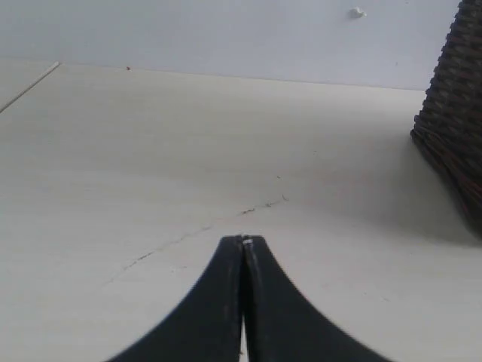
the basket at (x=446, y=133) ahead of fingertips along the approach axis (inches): 12.8
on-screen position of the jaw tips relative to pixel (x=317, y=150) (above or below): below
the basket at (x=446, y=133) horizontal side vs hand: right
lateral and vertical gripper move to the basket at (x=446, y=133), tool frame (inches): right: 9.5 and down: 2.0
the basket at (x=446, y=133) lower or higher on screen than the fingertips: higher
